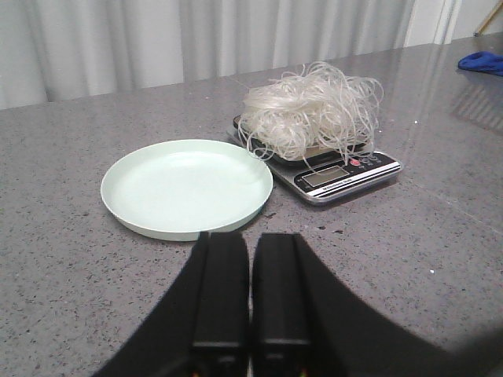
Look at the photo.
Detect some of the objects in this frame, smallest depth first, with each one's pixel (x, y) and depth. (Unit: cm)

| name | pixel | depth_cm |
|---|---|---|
| digital scale | [328, 179] | 42.9 |
| white plate | [175, 190] | 43.4 |
| white noodle bundle | [322, 107] | 43.7 |
| blue cloth | [482, 61] | 88.3 |

